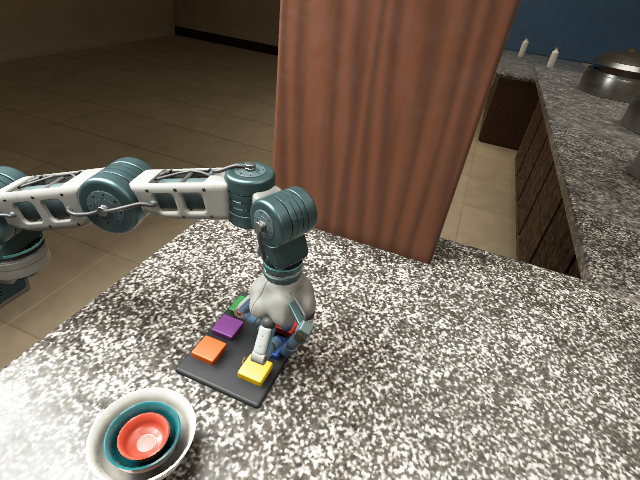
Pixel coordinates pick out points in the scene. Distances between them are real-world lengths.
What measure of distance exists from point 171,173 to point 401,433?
1.781 feet

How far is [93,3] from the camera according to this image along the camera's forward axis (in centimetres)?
587.8

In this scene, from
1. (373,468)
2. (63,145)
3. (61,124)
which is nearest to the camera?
(373,468)

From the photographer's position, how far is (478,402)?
2.281 feet

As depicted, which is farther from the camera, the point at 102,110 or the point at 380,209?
the point at 102,110

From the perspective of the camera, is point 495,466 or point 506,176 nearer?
point 495,466

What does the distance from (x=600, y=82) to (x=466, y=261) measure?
2694mm

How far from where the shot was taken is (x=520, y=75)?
3997 mm

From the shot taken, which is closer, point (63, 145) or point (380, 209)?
point (380, 209)

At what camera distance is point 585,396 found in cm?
73.0

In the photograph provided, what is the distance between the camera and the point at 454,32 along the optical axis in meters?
0.736

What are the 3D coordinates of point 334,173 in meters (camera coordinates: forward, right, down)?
(0.976, 0.035, -0.161)

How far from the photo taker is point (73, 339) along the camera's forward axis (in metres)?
0.710

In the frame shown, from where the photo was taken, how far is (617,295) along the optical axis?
0.987 metres

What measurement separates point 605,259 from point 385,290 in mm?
695

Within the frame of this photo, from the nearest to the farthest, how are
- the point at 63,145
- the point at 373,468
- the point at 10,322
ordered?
1. the point at 373,468
2. the point at 10,322
3. the point at 63,145

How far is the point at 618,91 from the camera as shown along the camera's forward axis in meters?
2.806

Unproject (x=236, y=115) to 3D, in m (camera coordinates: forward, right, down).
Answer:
(4.353, -0.901, -1.343)

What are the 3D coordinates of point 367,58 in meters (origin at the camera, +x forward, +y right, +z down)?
(0.815, 0.096, -0.367)

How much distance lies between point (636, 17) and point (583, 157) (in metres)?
4.927

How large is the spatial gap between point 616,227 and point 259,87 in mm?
4813

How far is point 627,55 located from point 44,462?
3701 mm

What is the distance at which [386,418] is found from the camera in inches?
25.67
